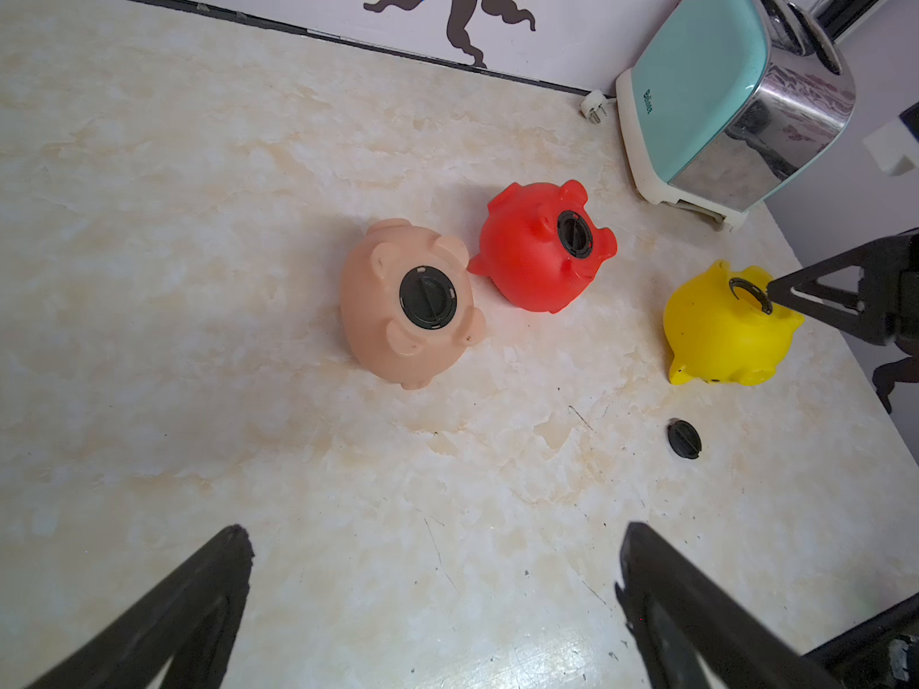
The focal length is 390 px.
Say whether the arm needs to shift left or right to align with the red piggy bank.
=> right
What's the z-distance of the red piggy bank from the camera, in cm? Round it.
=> 33 centimeters
